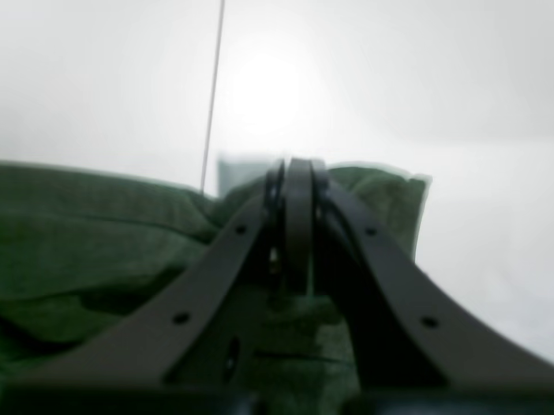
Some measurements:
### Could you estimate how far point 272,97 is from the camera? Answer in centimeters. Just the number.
16.0

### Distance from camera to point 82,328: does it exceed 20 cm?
no

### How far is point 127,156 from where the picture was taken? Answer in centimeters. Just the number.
16.0

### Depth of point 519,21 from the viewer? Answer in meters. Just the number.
0.161

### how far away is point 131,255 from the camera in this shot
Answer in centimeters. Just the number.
14.6

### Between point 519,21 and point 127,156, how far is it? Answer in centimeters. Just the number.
21.8

